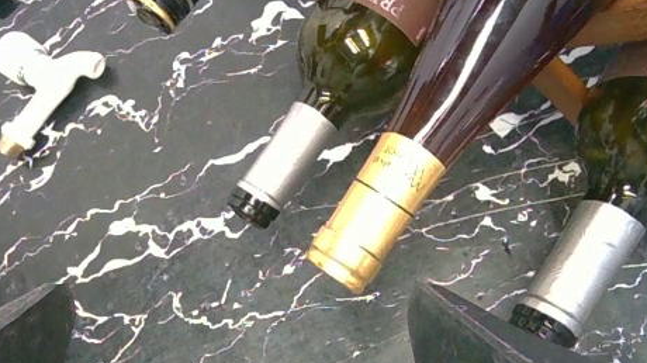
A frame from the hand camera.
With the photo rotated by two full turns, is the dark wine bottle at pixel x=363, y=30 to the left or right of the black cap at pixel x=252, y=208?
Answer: Right.
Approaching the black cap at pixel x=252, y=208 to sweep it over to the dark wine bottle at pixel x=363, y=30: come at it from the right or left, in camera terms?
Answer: Left.
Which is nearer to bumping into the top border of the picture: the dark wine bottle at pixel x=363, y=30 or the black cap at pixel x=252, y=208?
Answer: The dark wine bottle.
